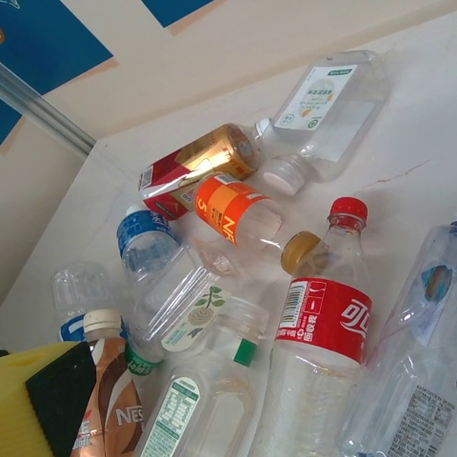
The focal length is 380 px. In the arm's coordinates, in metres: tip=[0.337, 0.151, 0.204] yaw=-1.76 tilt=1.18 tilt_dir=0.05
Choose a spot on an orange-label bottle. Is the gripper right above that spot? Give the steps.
Orange-label bottle: pixel (225, 197)
Where the gripper would land: (413, 438)
Error right in the image ≈ -0.128 m
Error up in the image ≈ 0.213 m
Image right, in the arm's axes = (cos(yaw), sin(yaw)) = (cos(-1.76), sin(-1.76)) = (-0.188, -0.982)
Image up, in the arm's axes = (-sin(yaw), cos(yaw)) = (0.982, -0.188)
Move = error right · image right + error up · image up = -0.128 · (-0.188, -0.982) + 0.213 · (0.982, -0.188) = (0.233, 0.086) m
Goal = tip + move = (0.337, 0.151) + (0.233, 0.086) = (0.570, 0.237) m
Length of the move = √(0.233² + 0.086²) = 0.248 m
Lined up (within 0.02 m)? 0.248 ≥ 0.02, so no
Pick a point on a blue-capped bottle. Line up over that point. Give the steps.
Blue-capped bottle: pixel (149, 243)
Where the gripper would land: (413, 438)
Error right in the image ≈ -0.239 m
Error up in the image ≈ 0.204 m
Image right, in the arm's axes = (cos(yaw), sin(yaw)) = (cos(-1.76), sin(-1.76)) = (-0.188, -0.982)
Image up, in the arm's axes = (-sin(yaw), cos(yaw)) = (0.982, -0.188)
Move = error right · image right + error up · image up = -0.239 · (-0.188, -0.982) + 0.204 · (0.982, -0.188) = (0.245, 0.196) m
Goal = tip + move = (0.337, 0.151) + (0.245, 0.196) = (0.582, 0.347) m
Length of the move = √(0.245² + 0.196²) = 0.314 m
Lined up before moving (within 0.02 m)? 0.314 ≥ 0.02, so no
